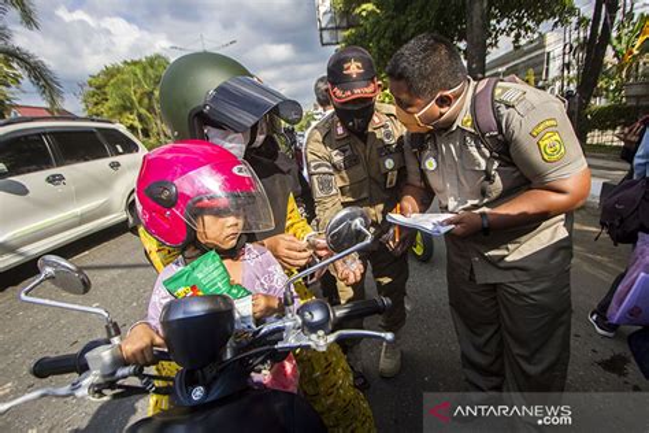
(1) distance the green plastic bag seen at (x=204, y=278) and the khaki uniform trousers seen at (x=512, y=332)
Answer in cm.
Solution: Around 97.4 cm
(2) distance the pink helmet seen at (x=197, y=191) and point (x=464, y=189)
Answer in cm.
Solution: Around 78.5 cm
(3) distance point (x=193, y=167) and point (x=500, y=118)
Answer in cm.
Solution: Around 83.1 cm
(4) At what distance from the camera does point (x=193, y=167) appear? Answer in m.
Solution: Around 1.054 m
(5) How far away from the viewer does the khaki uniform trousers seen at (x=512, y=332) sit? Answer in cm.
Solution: Around 134.0 cm
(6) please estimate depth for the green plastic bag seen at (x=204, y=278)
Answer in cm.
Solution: Around 94.1 cm
